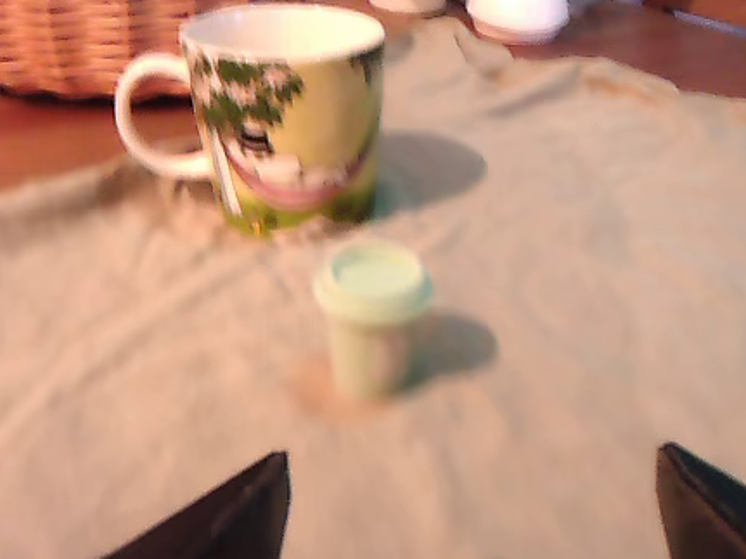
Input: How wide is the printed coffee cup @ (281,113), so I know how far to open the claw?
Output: Approximately 0.106 metres
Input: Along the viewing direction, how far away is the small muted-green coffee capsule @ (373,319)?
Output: Approximately 0.222 metres
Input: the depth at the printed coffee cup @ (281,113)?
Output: Approximately 0.296 metres
